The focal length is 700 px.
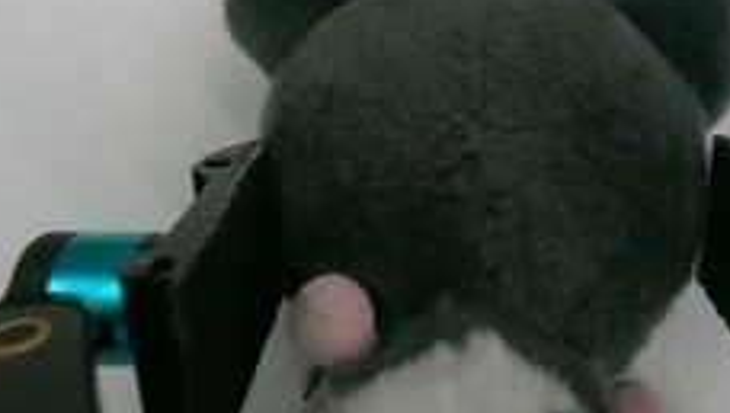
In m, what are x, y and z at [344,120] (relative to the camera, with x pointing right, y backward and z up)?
(-0.002, -0.076, 0.010)

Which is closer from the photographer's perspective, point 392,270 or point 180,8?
point 392,270

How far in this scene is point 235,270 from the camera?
7.6 cm

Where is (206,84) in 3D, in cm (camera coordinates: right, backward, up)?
(-3.1, -14.0, 2.4)

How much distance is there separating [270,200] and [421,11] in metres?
0.028

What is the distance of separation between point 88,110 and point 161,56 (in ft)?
0.060

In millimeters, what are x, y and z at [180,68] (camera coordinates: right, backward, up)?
(-37, -143, 28)

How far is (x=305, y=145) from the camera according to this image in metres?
0.079

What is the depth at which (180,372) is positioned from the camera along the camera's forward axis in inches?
2.60

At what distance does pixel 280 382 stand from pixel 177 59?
0.072m

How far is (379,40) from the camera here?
0.256 ft

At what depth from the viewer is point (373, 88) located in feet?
0.248

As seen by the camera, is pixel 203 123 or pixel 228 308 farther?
pixel 203 123

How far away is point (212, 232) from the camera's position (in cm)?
7.0

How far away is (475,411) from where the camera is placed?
6.3 centimetres

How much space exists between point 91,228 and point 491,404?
0.096 meters

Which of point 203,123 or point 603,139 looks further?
point 203,123

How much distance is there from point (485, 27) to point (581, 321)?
0.109 feet

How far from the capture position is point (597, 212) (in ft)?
0.231

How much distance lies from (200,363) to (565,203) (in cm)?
3.9

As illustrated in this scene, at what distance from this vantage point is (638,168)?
0.237ft
